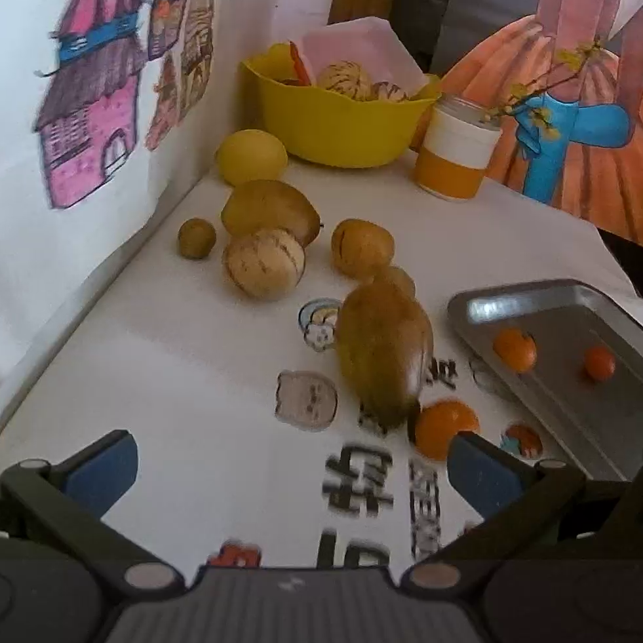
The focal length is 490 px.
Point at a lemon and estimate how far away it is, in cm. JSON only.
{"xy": [250, 156], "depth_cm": 39.9}
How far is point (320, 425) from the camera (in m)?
0.236
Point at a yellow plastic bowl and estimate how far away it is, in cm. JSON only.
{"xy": [322, 126], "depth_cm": 44.5}
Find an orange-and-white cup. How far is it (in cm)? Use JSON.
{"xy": [457, 147], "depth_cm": 47.0}
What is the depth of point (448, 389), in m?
0.274
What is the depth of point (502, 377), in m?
0.271
